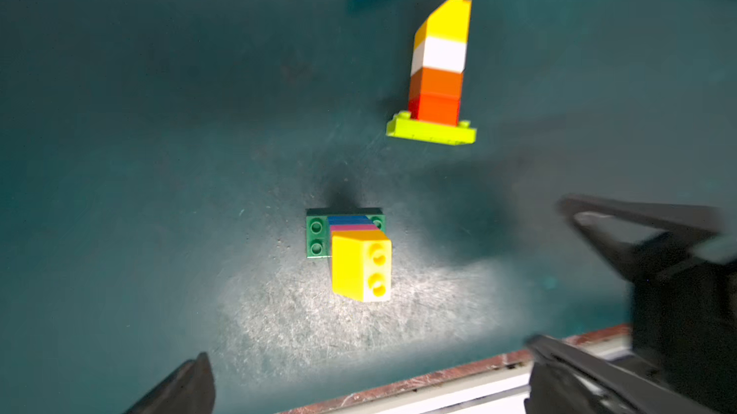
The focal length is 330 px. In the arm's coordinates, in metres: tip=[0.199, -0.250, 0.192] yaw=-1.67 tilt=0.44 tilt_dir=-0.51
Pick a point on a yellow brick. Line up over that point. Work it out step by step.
Yellow brick: pixel (361, 250)
Going straight down, the gripper lands at: (338, 274)
Gap right in the image ≈ 0.011 m
Gap up in the image ≈ 0.016 m
Image right, in the arm's axes = (cos(yaw), sin(yaw)) = (cos(-1.67), sin(-1.67)) = (-0.099, -0.995)
Image up, in the arm's axes = (-sin(yaw), cos(yaw)) = (0.995, -0.099)
Move = gap right * image right + gap up * image up = 0.011 * (-0.099, -0.995) + 0.016 * (0.995, -0.099) = (0.015, -0.013) m
New position = tip + move = (0.199, -0.250) + (0.015, -0.013) = (0.214, -0.263) m
Length of the move = sqrt(0.015^2 + (-0.013)^2) = 0.01985 m
Lined up to begin with (within 0.02 m)? 0.01985 < 0.02, so yes
